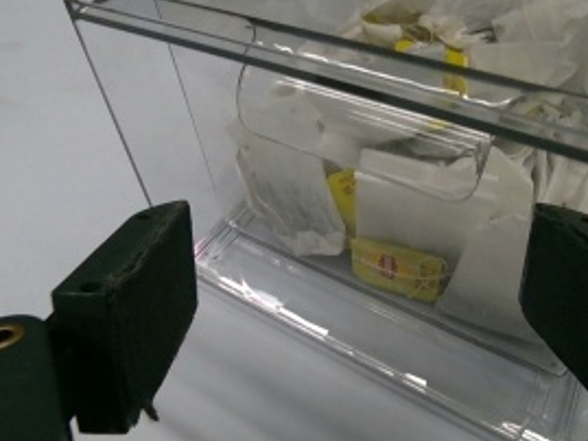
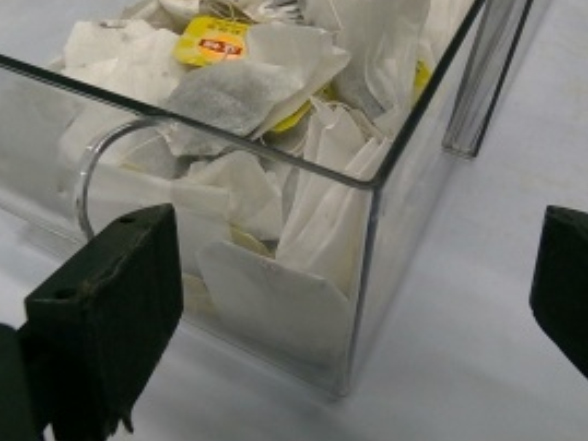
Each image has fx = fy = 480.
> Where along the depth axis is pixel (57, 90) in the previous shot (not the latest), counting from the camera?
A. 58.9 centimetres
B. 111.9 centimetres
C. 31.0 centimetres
C
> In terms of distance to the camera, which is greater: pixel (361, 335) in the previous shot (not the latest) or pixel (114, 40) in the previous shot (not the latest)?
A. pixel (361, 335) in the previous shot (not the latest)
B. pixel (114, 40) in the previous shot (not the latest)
A
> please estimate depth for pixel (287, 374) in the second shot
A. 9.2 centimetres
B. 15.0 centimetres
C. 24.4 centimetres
B
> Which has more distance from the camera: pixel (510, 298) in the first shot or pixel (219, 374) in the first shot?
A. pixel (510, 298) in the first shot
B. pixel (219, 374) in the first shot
B
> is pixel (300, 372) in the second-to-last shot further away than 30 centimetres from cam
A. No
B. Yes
A
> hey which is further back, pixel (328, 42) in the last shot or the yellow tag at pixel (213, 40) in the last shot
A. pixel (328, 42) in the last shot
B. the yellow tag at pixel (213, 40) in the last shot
B
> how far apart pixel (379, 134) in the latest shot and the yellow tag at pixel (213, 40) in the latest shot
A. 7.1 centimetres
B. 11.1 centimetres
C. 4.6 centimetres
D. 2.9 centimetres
A
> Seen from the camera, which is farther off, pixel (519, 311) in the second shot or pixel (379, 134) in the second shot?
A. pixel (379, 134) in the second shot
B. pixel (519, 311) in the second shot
B
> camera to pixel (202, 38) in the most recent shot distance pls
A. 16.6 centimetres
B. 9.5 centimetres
A
